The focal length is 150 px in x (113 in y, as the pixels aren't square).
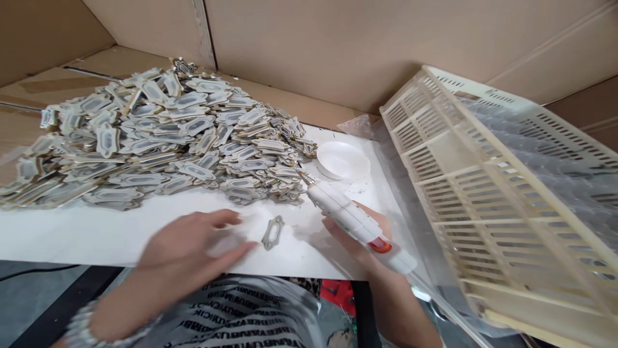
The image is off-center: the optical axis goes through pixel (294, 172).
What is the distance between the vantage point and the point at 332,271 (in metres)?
0.222

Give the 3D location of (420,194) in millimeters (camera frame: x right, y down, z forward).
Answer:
(235, 54, 284)

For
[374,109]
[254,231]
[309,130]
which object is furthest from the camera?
[374,109]

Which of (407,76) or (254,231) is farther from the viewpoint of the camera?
(407,76)

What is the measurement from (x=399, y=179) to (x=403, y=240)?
0.177 m

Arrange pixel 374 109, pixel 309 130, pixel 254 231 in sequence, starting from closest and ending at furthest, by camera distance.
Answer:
pixel 254 231
pixel 309 130
pixel 374 109

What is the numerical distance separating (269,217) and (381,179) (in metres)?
0.280

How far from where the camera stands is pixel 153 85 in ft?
0.677

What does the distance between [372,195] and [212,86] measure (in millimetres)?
386

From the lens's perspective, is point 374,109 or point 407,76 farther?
point 374,109

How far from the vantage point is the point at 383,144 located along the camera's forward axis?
16.79 inches

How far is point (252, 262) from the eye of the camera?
0.206 m

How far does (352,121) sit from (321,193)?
39.0 centimetres

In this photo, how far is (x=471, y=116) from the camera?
22.5 cm

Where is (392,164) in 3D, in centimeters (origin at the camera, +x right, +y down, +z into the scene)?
(25.3, -2.6, 39.3)

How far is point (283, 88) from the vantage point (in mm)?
470

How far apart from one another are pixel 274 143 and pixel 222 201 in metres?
0.149

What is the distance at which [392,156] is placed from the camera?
1.340 ft

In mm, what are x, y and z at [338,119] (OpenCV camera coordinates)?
(145, -235, 511)

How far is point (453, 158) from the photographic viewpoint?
25.2cm

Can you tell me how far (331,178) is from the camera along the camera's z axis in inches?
12.68

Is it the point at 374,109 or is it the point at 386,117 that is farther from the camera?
the point at 374,109

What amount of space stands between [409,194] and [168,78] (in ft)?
1.677
